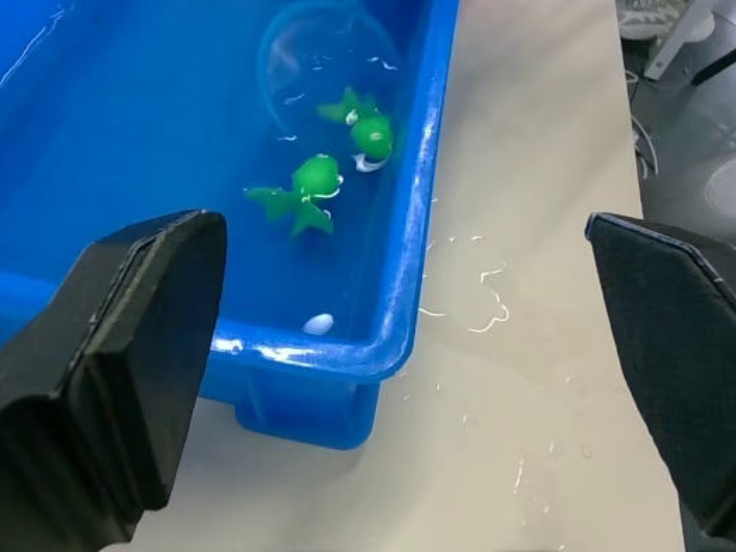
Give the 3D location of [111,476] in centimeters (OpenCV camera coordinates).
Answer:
(-2.9, 2.3, 6.4)

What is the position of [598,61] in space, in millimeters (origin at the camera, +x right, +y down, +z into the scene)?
(143, -133, 335)

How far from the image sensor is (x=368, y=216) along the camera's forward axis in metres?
0.241

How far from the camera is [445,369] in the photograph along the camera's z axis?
218 millimetres

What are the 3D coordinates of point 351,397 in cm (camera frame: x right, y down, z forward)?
(-0.5, 3.7, 16.9)

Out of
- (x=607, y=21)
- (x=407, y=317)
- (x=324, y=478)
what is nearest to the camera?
(x=407, y=317)

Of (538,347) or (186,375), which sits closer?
(186,375)

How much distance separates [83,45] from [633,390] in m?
0.280

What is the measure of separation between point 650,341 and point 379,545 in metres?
0.135

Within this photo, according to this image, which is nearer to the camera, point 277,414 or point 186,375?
point 186,375

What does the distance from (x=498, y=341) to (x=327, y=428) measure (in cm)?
8.1

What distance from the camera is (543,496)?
0.643ft

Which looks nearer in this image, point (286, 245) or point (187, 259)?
point (187, 259)

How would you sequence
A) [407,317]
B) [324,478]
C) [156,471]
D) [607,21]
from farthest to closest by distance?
[607,21], [324,478], [407,317], [156,471]

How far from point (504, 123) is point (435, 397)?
162mm

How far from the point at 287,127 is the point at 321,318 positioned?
3.75 inches

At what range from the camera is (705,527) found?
70 millimetres

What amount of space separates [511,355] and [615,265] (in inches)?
5.40

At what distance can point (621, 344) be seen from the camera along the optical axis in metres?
0.091

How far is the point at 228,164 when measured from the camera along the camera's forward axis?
241 millimetres

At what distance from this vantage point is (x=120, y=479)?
66mm

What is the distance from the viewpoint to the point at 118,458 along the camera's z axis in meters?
0.065

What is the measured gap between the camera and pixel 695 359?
0.229 ft
